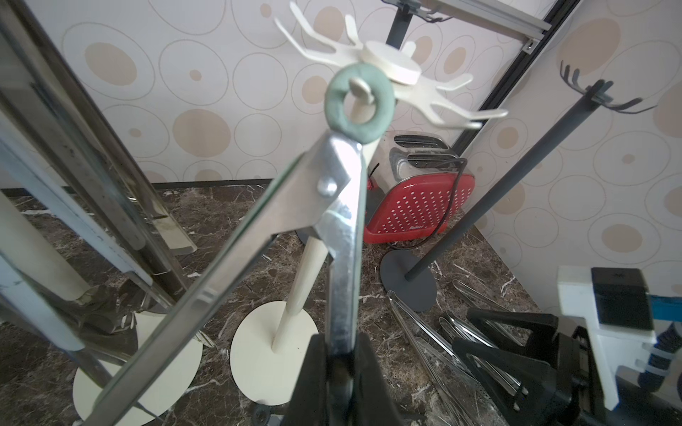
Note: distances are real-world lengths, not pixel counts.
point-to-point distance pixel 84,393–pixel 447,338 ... 56.1 centimeters
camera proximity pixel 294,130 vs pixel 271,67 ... Pixel 271,67
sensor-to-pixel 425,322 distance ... 47.7 centimeters
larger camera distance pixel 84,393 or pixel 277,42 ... Pixel 277,42
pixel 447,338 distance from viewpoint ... 47.7 centimeters
